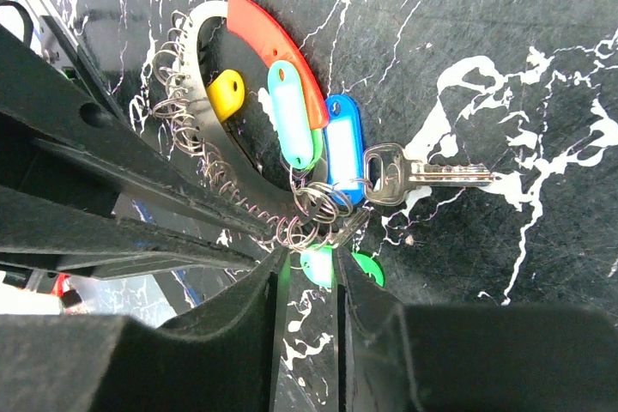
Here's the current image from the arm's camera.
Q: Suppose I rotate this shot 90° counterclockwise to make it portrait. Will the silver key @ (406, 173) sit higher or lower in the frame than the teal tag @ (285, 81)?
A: higher
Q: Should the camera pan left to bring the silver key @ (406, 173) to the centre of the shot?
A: no
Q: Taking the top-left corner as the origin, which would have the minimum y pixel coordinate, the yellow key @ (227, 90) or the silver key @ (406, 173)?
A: the yellow key
